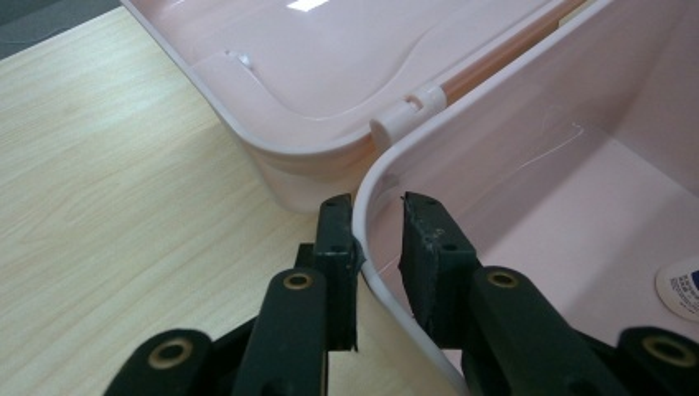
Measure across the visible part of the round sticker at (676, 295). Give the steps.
Actual span ≈ 2.8 cm
Edge pixels: (676, 263), (676, 314)
Apparent span = 314 - 263 = 51 px
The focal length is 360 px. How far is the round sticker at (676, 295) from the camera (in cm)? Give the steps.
Distance from the camera = focal length × actual span / apparent span = 360 × 2.8 / 51 = 19.8 cm
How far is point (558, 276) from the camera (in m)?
0.198
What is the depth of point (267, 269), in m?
0.206
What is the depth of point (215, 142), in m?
0.244
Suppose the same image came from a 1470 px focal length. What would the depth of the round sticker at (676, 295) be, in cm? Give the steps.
Distance from the camera = focal length × actual span / apparent span = 1470 × 2.8 / 51 = 80.7 cm
